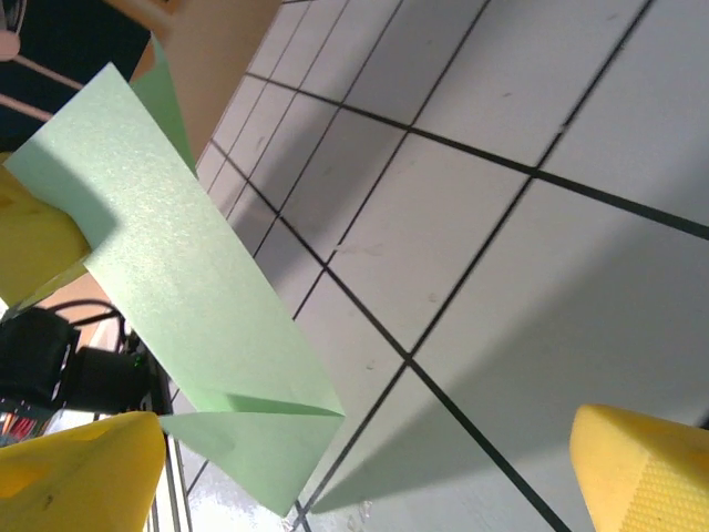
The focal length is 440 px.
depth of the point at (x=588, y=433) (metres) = 0.086
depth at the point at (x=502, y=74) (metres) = 0.222
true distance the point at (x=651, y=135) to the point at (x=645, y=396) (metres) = 0.092
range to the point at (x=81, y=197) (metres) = 0.131
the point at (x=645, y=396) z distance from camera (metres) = 0.131
